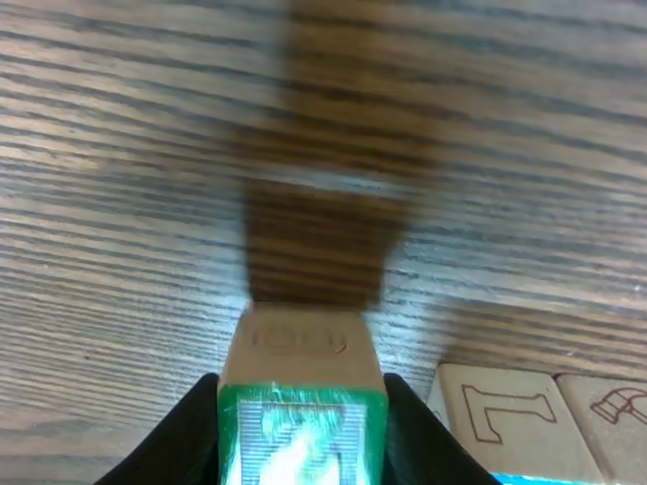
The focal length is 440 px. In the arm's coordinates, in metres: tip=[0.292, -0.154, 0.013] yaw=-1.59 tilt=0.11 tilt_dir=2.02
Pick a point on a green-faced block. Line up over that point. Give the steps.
Green-faced block: pixel (299, 403)
Spot straight below the gripper: (289, 398)
Gap right in the picture ~ 0.004 m
Gap up in the picture ~ 0.014 m
Picture right, in the arm's axes = (cos(yaw), sin(yaw)) = (cos(-1.59), sin(-1.59)) = (-0.019, -1.000)
Picture up, in the arm's axes = (-sin(yaw), cos(yaw)) = (1.000, -0.019)
Move = gap right * picture right + gap up * picture up = 0.004 * (-0.019, -1.000) + 0.014 * (1.000, -0.019) = (0.014, -0.004) m
New position = tip + move = (0.292, -0.154) + (0.014, -0.004) = (0.306, -0.158) m
Distance to move = sqrt(0.014**2 + (-0.004)**2) = 0.015 m
Already lined up (within 0.02 m)? 0.015 < 0.02, so yes
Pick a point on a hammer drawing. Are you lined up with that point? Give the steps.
Hammer drawing: pixel (640, 412)
Spot straight below the gripper: (289, 398)
Gap right in the picture ~ 0.082 m
Gap up in the picture ~ -0.008 m
Picture right, in the arm's axes = (cos(yaw), sin(yaw)) = (cos(-1.59), sin(-1.59)) = (-0.019, -1.000)
Picture up, in the arm's axes = (-sin(yaw), cos(yaw)) = (1.000, -0.019)
Move = gap right * picture right + gap up * picture up = 0.082 * (-0.019, -1.000) + (-0.008) * (1.000, -0.019) = (-0.010, -0.082) m
New position = tip + move = (0.292, -0.154) + (-0.010, -0.082) = (0.282, -0.236) m
Distance to move = sqrt((-0.010)**2 + (-0.082)**2) = 0.083 m
Lined up (within 0.02 m)? 0.083 >= 0.02, so no
